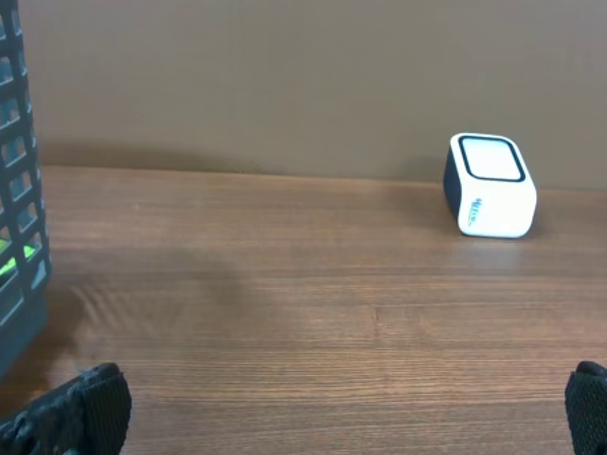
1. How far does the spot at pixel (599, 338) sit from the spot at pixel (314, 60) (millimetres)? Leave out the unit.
439
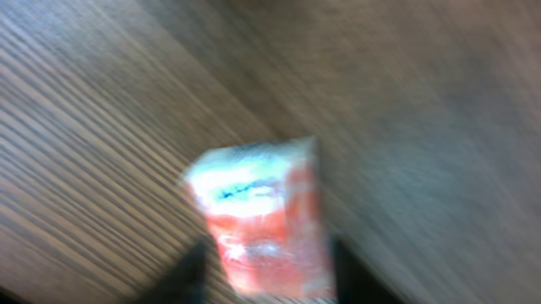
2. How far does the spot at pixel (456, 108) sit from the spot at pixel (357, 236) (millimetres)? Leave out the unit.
78
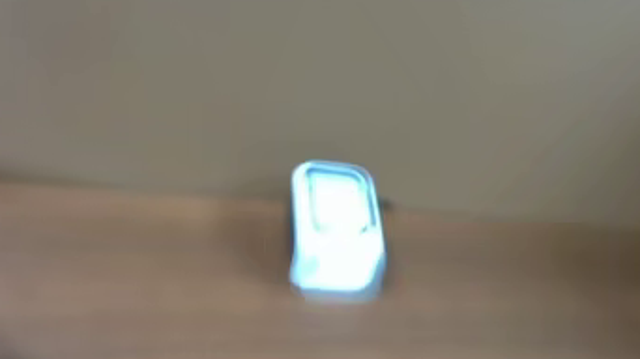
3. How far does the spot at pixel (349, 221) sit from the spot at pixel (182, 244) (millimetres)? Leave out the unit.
182
